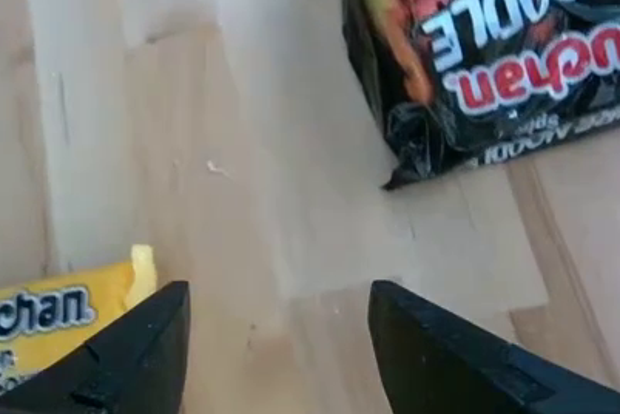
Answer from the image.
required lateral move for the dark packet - Right.
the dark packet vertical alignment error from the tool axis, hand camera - Up 5.3 cm.
